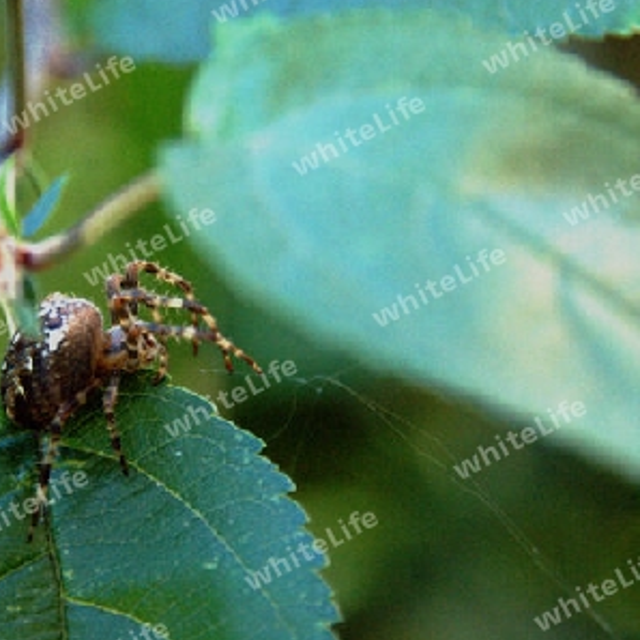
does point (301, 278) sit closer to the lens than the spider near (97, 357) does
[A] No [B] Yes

[B] Yes

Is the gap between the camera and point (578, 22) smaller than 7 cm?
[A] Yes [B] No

[B] No

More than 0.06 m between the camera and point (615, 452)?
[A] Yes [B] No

[A] Yes

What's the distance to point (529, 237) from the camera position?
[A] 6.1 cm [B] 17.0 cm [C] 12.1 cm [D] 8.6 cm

[C] 12.1 cm

